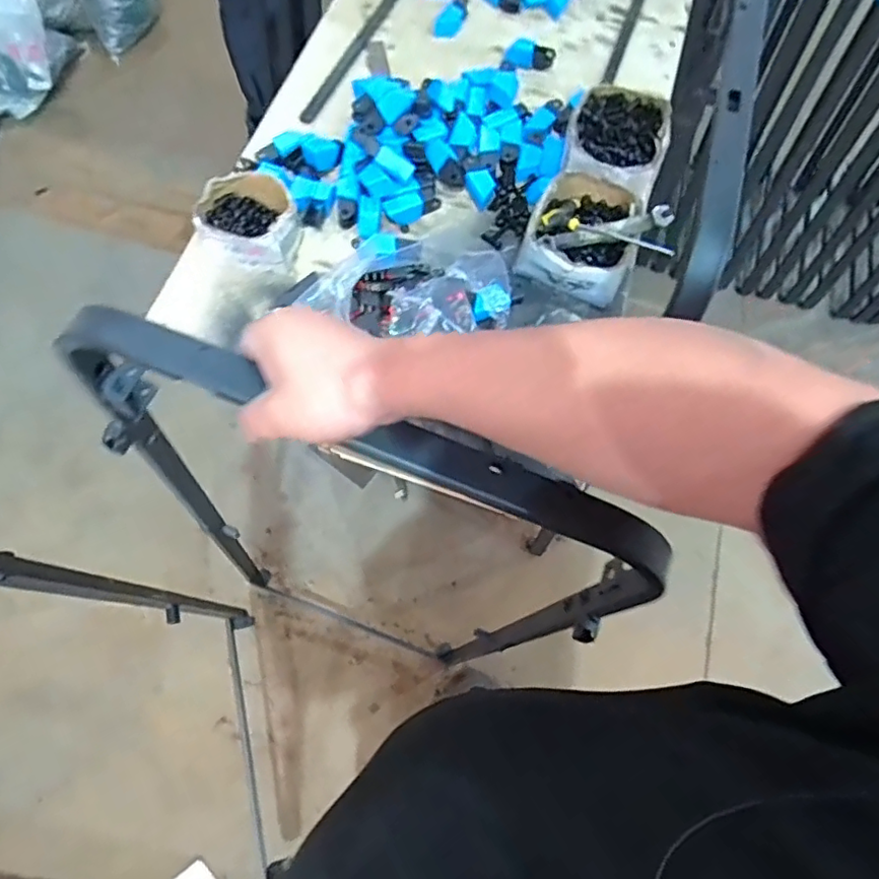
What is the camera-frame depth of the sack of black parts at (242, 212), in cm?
83.0
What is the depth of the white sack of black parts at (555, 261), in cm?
84.9
